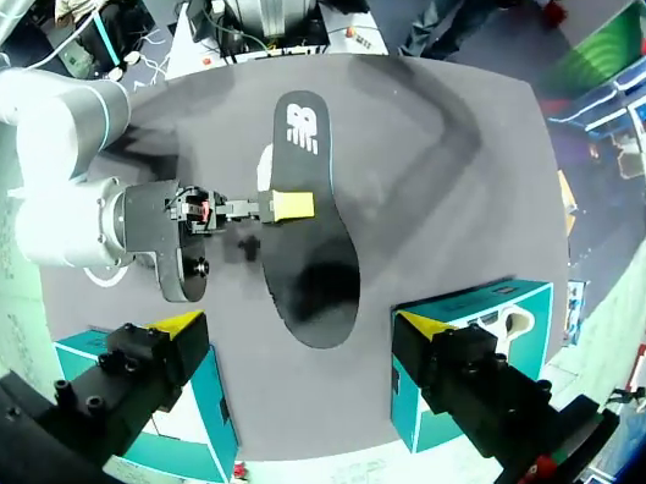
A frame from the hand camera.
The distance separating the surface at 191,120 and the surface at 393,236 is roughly 19.8 in.
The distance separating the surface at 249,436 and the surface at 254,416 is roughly 2.9 in.
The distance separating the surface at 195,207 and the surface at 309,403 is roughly 19.0 in.
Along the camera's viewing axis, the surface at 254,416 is 18.4 in out.
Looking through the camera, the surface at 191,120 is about 18.5 in away.
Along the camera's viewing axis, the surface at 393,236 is 20.0 in out.
